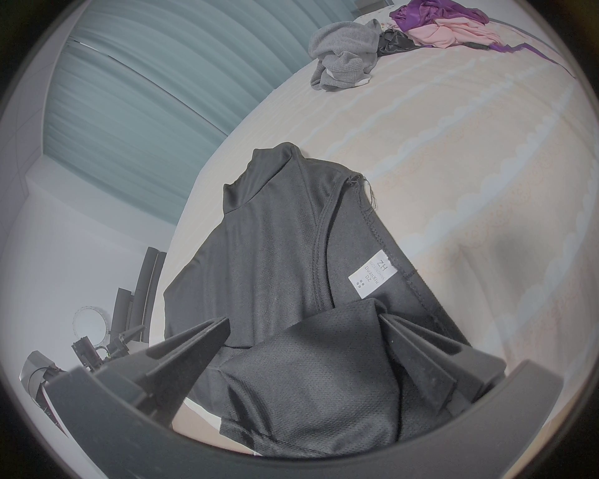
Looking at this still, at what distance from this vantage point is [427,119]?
4.53 inches

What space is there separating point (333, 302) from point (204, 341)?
89mm

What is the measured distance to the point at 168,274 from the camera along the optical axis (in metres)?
0.56

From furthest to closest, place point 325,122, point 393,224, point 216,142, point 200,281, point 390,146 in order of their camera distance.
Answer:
point 216,142, point 200,281, point 325,122, point 390,146, point 393,224

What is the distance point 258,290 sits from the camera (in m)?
0.17

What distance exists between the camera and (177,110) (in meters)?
0.98

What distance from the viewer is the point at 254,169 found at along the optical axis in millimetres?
307

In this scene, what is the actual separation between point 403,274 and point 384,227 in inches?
1.47

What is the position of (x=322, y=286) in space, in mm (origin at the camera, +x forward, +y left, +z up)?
(123, -18, -36)

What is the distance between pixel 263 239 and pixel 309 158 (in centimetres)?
12.1

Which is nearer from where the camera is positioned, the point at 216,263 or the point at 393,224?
the point at 393,224

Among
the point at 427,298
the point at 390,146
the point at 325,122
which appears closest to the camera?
the point at 427,298

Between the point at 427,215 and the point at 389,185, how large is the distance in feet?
0.14

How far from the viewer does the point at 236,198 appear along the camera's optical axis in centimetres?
29.9

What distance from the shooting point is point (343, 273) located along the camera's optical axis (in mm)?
121

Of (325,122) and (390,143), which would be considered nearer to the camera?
(390,143)

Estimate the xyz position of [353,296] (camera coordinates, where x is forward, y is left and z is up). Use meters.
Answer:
(0.109, -0.039, -0.041)

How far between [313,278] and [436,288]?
89 mm

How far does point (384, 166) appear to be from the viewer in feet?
0.43

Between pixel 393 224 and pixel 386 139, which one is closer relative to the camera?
pixel 393 224

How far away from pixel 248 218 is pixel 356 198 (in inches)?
6.51

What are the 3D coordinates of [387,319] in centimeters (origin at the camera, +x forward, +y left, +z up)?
(7.6, -4.8, -4.3)

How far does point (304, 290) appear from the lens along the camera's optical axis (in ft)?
0.43
